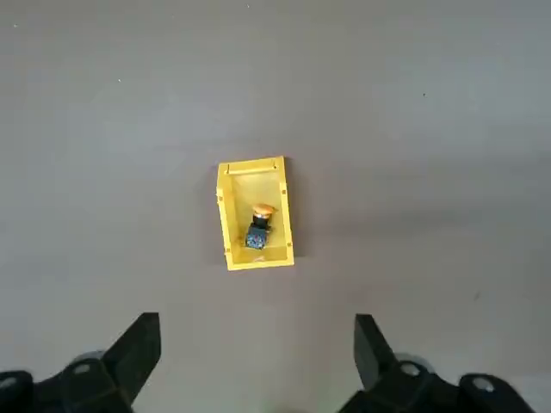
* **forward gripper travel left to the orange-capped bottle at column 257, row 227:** 436 mm
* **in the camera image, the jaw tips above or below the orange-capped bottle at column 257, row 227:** below
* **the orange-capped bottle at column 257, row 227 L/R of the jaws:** left
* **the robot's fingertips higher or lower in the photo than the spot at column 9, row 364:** higher
